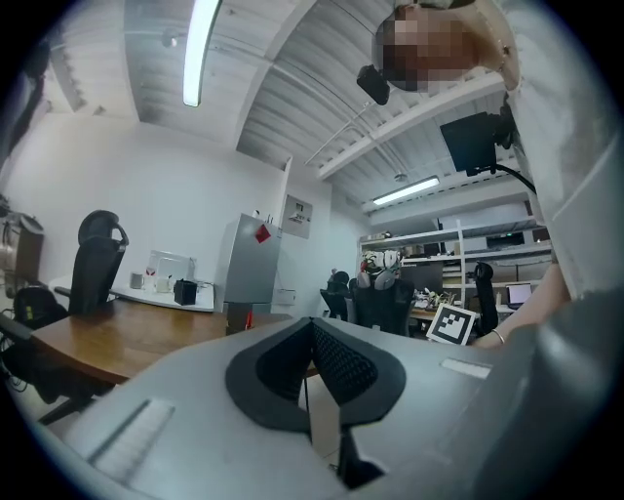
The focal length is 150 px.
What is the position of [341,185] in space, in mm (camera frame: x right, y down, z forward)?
(655, -1357, 3010)

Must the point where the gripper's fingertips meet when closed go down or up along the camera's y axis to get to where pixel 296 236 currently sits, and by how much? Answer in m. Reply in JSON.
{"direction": "up", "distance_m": 0.216}

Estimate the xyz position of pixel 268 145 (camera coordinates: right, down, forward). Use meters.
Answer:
(-0.696, -1.656, 2.070)

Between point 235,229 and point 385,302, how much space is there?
58.21 inches

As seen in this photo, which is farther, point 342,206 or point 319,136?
point 342,206

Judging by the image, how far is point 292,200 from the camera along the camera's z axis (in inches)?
86.28

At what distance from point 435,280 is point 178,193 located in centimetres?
357.6

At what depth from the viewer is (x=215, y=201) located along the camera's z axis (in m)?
1.70

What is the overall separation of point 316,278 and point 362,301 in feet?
3.94

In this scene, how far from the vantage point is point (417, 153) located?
1796 millimetres

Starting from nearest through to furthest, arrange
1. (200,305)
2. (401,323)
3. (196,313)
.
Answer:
(196,313) < (200,305) < (401,323)

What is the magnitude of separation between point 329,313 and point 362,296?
4.886 feet

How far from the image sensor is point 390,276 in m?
0.93

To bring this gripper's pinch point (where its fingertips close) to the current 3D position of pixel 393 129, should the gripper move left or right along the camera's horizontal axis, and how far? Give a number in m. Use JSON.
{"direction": "right", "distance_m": 0.985}

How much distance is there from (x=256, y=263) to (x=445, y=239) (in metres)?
3.18

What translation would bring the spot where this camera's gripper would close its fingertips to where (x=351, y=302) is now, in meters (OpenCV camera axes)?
(0.352, 0.438, 1.144)

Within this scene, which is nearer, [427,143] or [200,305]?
[200,305]

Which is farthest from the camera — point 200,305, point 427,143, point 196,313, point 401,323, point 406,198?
point 406,198

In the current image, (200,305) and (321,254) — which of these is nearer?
(200,305)

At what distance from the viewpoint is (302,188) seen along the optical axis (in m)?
2.33

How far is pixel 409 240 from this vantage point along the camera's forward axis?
2.60m

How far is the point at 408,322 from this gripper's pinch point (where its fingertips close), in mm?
1332

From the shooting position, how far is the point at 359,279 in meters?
1.03

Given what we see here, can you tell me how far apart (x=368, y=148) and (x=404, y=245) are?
2.15 m

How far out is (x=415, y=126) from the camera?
136.4cm

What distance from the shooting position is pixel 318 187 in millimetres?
2540

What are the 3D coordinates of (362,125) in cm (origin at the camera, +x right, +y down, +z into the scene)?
(67.1, -161.7, 156.0)
